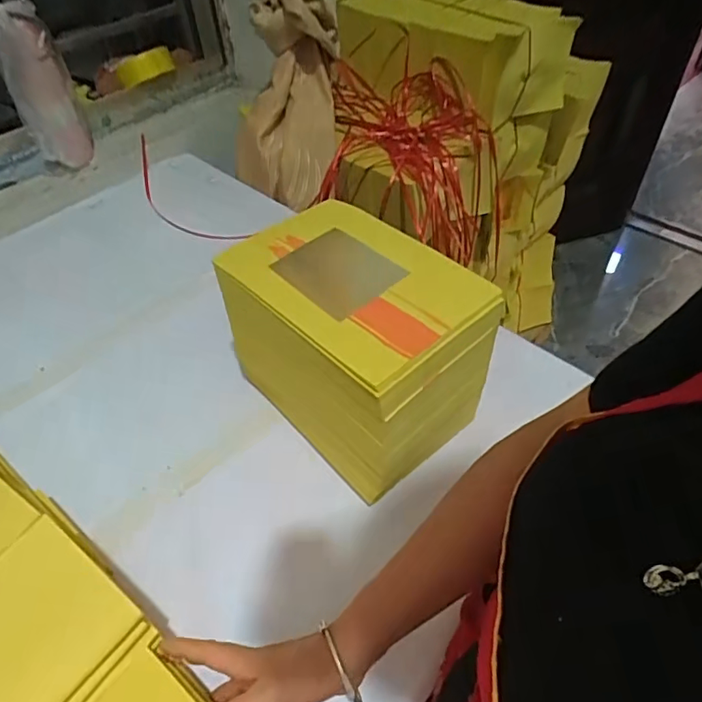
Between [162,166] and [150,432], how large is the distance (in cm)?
55.2

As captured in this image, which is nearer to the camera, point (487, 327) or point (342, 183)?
point (487, 327)

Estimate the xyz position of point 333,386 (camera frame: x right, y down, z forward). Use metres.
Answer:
(-0.016, 0.032, 0.463)

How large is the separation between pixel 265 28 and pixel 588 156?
1307mm

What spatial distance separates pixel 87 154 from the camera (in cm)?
102.2

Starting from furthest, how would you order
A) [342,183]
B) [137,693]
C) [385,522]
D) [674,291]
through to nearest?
1. [674,291]
2. [342,183]
3. [385,522]
4. [137,693]

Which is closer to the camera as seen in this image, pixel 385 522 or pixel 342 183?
pixel 385 522

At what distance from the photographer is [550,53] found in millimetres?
1035

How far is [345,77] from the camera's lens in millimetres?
1080

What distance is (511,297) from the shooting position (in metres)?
1.67

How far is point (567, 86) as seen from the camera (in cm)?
111.5

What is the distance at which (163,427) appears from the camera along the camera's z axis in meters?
0.73

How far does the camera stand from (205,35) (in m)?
1.18

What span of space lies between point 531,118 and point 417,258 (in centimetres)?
79.5

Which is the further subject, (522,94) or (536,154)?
(536,154)

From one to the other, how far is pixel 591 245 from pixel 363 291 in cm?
218.1

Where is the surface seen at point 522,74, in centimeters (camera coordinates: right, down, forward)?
(31.9, -51.8, 99.0)

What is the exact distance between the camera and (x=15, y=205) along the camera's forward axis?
36.79 inches

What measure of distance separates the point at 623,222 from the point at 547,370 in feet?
7.08

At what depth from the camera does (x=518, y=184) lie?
1.27 metres

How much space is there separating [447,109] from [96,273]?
2.498ft

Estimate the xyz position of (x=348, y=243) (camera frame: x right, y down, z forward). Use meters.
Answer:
(-0.003, -0.109, 0.527)

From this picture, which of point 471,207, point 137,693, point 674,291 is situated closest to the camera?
point 137,693
